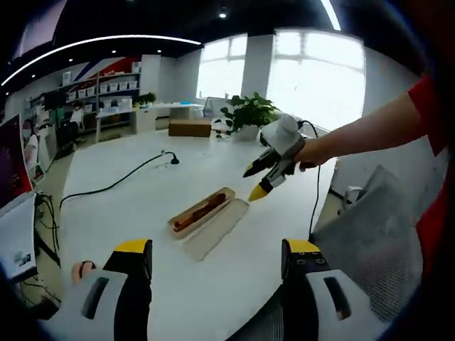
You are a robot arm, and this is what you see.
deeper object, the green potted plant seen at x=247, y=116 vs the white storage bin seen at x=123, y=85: white storage bin
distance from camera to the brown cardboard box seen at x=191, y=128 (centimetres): 100
